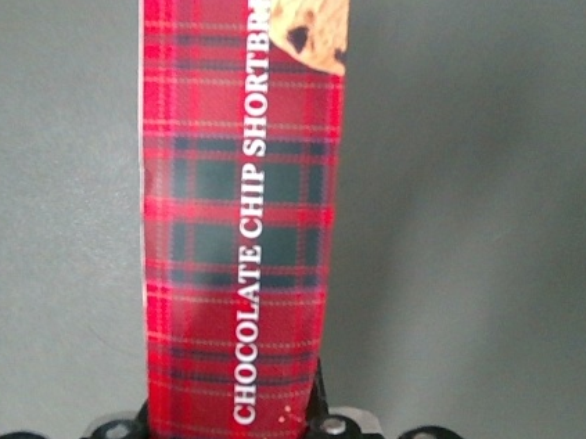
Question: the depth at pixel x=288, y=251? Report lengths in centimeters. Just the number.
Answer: 10.6

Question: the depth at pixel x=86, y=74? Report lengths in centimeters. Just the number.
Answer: 22.6

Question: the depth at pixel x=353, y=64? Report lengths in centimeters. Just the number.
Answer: 23.1

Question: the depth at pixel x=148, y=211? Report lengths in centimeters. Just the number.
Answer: 10.6

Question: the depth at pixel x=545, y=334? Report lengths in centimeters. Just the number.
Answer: 25.6

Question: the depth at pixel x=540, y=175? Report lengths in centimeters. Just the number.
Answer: 24.3

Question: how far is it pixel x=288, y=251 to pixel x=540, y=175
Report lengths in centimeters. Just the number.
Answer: 17.8

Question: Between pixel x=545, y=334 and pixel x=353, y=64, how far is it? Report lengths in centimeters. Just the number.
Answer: 15.4

